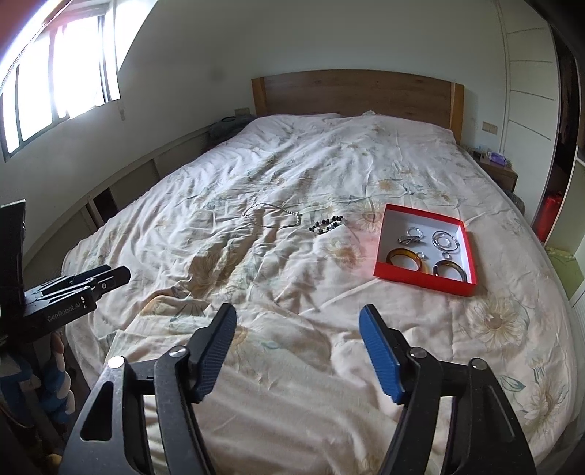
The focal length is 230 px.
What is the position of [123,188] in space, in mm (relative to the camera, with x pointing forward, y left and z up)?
(1220, 1252, 434)

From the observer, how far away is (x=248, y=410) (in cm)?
23.1

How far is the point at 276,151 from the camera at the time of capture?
1039 millimetres

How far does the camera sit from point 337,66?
55.30 inches

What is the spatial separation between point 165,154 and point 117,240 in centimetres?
129.5

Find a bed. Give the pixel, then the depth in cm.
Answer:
[293,183], 67.8 cm

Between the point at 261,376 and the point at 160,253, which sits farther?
the point at 160,253

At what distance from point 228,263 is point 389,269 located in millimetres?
322

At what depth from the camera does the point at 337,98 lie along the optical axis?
1.576 metres

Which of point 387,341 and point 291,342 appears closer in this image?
point 387,341

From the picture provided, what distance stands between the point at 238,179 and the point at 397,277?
615 millimetres

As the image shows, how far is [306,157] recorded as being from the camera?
932mm

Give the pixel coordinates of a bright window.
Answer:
(62, 80)

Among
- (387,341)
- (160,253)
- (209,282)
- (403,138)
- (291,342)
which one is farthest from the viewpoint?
(403,138)

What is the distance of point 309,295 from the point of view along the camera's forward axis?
393 mm

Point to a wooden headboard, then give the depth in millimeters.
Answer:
(358, 91), 1481 millimeters

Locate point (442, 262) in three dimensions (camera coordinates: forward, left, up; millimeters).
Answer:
(396, -299, -28)

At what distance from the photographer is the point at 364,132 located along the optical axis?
1185 millimetres

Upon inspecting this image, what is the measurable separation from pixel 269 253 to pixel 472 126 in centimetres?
210.0

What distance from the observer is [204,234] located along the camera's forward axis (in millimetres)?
539
